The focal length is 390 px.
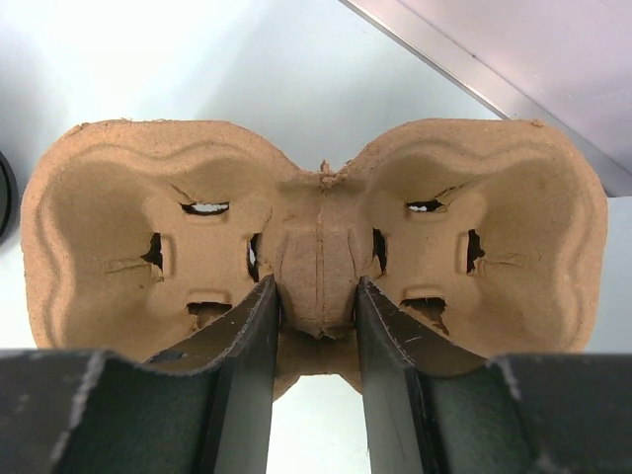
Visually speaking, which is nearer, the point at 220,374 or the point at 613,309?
the point at 220,374

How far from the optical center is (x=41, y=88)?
0.745 ft

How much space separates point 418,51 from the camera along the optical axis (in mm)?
261

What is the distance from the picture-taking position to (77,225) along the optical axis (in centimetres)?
14.1

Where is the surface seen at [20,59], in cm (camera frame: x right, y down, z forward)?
(-17.7, -10.6, 22.5)

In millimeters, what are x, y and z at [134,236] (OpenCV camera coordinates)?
(-79, -1, 163)

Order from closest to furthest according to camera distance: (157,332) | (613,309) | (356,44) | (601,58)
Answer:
(157,332), (601,58), (356,44), (613,309)

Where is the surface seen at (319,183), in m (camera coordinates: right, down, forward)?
(0.000, -0.019, 0.132)

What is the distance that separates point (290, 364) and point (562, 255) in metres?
0.110

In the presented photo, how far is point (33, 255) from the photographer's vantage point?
0.133 meters

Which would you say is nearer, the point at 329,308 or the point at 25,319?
the point at 329,308

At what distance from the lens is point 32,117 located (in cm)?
22.7

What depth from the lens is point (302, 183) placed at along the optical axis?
0.132 metres

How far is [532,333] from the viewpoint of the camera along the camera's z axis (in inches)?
6.05

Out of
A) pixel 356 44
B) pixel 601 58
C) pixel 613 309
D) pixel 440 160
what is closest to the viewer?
pixel 440 160

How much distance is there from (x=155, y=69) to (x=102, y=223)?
0.432 ft

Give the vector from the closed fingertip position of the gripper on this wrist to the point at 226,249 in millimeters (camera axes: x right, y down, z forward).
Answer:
(-40, -13, 19)

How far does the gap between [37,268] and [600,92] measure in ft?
0.995

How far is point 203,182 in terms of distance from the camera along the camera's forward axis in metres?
0.146

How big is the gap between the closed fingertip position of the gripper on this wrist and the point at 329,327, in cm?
1.8

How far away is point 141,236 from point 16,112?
14.0 centimetres

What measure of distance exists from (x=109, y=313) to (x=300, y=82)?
0.176 m

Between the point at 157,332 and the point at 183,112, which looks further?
the point at 183,112

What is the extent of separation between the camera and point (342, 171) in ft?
0.435

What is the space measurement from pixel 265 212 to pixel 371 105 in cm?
13.3

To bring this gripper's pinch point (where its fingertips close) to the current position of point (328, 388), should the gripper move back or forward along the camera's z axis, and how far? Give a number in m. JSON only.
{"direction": "forward", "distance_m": 0.103}

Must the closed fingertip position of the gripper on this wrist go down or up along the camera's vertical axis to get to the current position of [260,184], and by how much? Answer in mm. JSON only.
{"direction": "up", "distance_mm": 38}
